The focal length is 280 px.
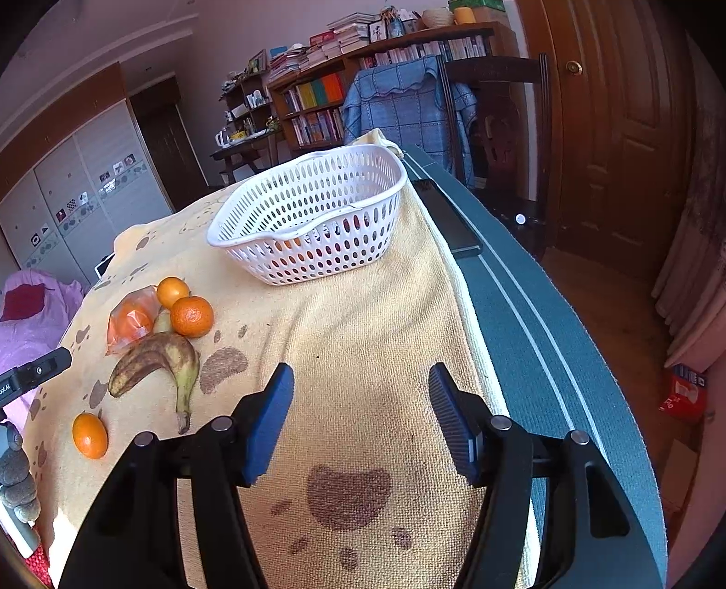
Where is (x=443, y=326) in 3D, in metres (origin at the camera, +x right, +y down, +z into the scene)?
(0.051, 0.020, 0.174)

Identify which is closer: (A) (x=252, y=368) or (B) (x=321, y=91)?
(A) (x=252, y=368)

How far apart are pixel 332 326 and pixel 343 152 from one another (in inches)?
7.91

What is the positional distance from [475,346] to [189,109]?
5306mm

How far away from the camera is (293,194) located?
12.17 inches

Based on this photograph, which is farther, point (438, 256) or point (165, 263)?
point (165, 263)

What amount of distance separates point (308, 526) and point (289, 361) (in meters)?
0.107

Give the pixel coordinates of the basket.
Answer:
(312, 213)

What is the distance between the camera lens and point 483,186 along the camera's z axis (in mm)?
992

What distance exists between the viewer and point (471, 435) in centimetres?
7.0

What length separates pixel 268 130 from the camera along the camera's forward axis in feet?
5.776

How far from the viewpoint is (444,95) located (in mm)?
810

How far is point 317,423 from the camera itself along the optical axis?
0.478ft

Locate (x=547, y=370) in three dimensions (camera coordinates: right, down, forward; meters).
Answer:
(0.112, 0.046, 0.140)

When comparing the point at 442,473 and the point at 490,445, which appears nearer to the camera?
the point at 490,445

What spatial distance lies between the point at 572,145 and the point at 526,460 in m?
1.382

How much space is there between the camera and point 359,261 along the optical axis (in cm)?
22.3

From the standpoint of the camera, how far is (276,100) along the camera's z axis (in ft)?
5.363
